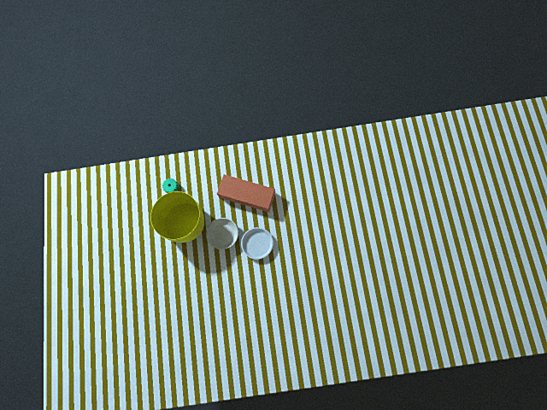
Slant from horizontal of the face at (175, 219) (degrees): 0°
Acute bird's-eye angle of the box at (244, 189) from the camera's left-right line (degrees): 17°
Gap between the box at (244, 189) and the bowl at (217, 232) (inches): 2.0 inches
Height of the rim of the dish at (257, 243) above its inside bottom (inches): 0.5 inches
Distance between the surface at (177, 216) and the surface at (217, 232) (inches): 4.8 inches
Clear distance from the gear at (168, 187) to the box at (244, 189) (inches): 4.6 inches
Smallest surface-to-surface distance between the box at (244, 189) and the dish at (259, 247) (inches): 1.9 inches
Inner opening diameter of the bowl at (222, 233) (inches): 3.1 inches
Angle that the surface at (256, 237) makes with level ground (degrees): 0°
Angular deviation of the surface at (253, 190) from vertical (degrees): 90°
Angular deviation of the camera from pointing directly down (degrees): 15°
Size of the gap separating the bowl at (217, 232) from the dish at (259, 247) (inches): 0.5 inches
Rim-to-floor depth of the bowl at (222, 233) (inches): 0.7 inches
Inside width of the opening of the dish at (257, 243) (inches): 3.1 inches
